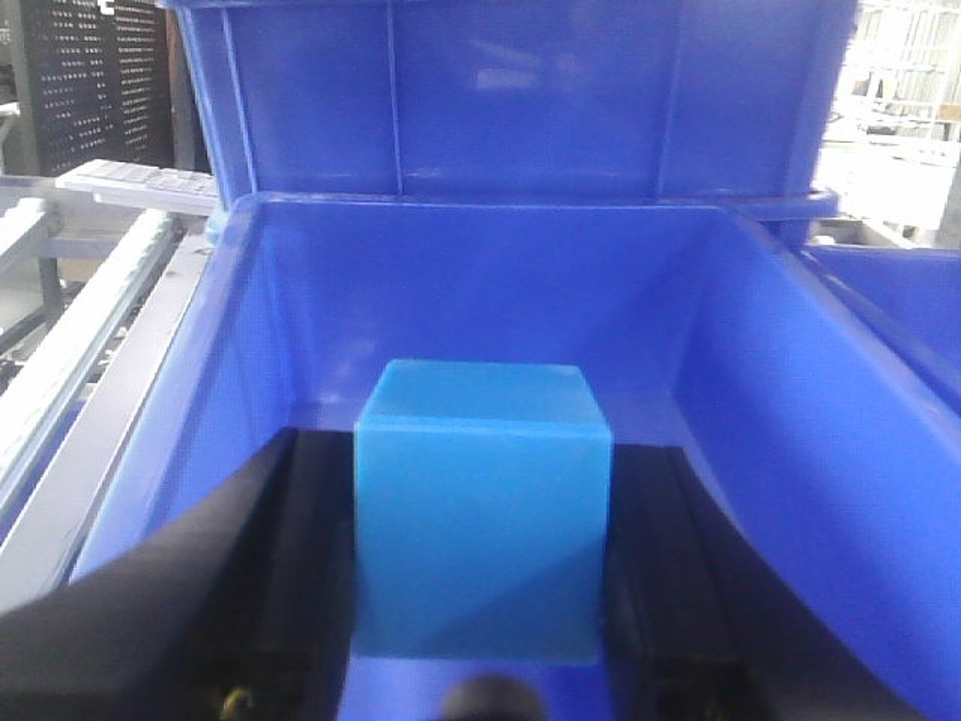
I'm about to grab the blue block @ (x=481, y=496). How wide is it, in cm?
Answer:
3 cm, roughly.
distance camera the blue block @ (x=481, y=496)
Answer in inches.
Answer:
4 in from the camera.
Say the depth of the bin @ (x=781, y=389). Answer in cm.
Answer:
44 cm from the camera.
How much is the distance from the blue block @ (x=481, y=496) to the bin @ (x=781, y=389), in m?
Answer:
approx 0.38 m
